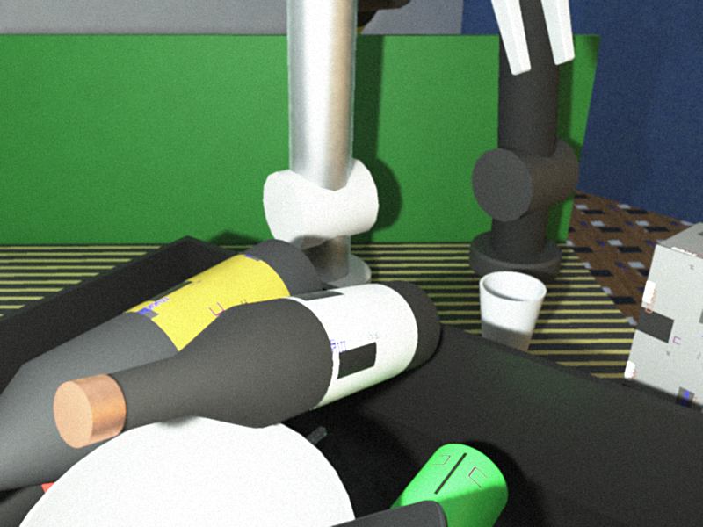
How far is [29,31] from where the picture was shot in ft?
7.833

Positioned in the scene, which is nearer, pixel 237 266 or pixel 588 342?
pixel 237 266

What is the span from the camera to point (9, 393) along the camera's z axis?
1.293 ft

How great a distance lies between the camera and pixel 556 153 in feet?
2.644

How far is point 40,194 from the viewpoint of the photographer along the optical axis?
3.129 ft

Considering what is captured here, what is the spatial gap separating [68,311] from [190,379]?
32.1 cm

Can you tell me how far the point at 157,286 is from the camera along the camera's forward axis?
0.670 meters

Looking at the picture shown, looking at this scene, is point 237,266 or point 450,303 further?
point 450,303

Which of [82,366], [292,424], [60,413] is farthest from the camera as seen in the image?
[292,424]

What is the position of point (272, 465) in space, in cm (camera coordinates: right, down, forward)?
(-5.1, 13.1, 40.8)

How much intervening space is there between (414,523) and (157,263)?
1.427ft

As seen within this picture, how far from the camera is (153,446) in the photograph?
0.411 meters

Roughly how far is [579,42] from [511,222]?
276 mm

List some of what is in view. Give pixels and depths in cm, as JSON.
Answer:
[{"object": "cup", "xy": [510, 314], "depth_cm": 65.6}, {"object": "bottle", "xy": [262, 363], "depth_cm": 34.8}]

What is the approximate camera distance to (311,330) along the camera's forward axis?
38.0cm

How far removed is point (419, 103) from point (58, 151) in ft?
1.749

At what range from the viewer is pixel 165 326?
449 millimetres

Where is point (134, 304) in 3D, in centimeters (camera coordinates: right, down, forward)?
(-22.4, 4.2, 65.1)
